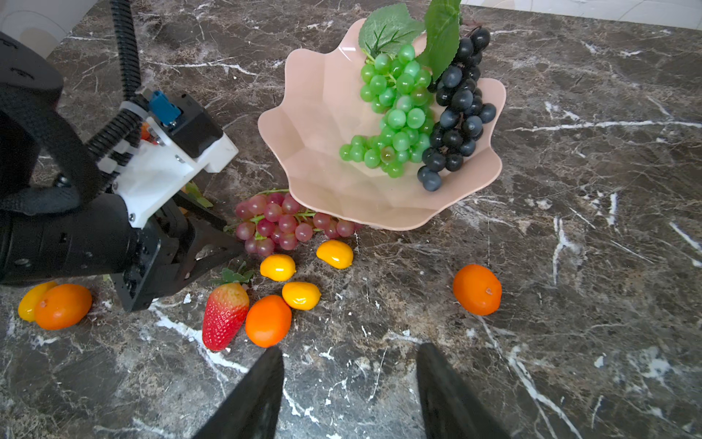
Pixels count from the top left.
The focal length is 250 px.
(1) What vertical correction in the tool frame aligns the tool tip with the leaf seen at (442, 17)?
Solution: Up by 140 mm.
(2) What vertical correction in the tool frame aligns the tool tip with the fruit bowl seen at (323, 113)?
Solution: Up by 57 mm.
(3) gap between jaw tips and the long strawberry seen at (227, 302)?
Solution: 184 mm.
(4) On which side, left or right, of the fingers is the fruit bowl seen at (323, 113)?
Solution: Left.
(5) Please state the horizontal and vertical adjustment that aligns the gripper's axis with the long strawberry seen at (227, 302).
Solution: Left by 115 mm / down by 86 mm.
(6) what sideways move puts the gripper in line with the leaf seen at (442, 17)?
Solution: Right by 88 mm.
